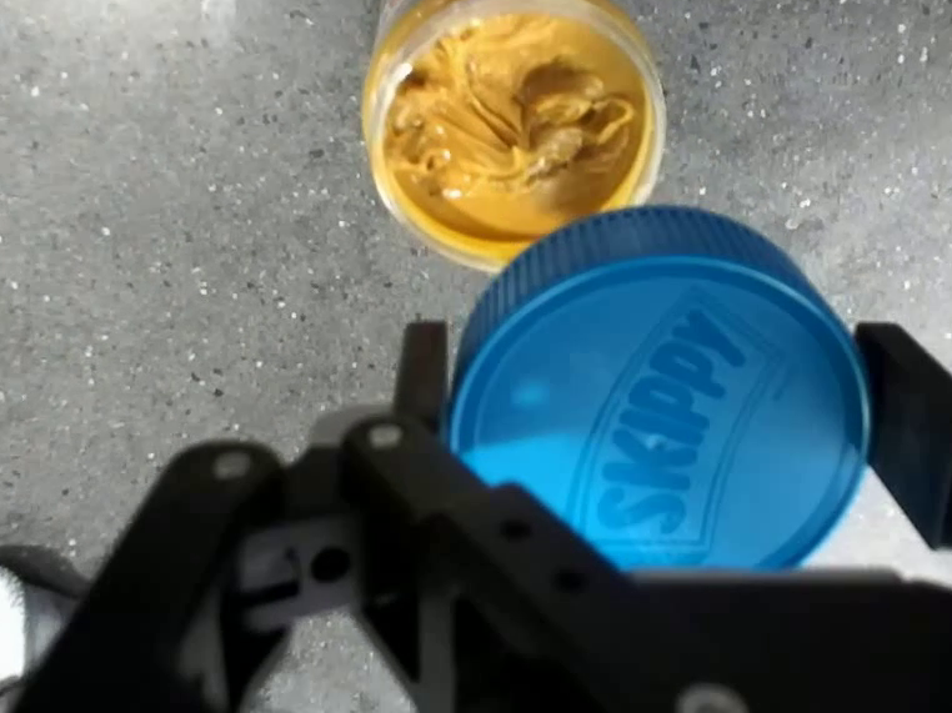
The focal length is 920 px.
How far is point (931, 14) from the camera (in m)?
0.32
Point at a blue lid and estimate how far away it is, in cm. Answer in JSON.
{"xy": [661, 396], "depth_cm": 14.7}
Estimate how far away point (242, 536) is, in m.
0.10
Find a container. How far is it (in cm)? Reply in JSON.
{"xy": [511, 84], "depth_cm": 19.2}
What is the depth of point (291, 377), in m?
0.38
